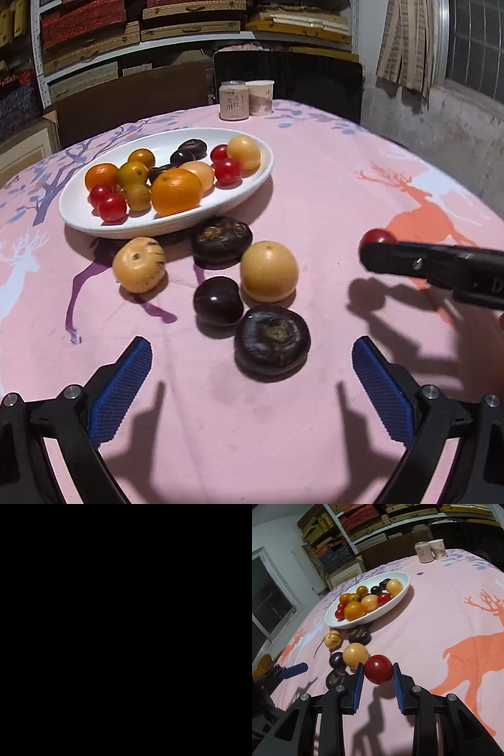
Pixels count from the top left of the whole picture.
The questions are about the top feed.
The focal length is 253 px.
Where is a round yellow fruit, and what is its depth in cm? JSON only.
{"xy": [268, 271], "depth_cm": 15.5}
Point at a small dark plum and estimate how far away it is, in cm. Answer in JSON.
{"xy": [218, 300], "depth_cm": 14.7}
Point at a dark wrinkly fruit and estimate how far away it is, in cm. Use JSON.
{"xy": [273, 339], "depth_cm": 13.1}
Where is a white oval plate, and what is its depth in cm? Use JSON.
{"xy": [88, 215], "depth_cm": 23.3}
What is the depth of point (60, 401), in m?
0.057
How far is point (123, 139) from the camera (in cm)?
44.7
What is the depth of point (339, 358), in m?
0.143
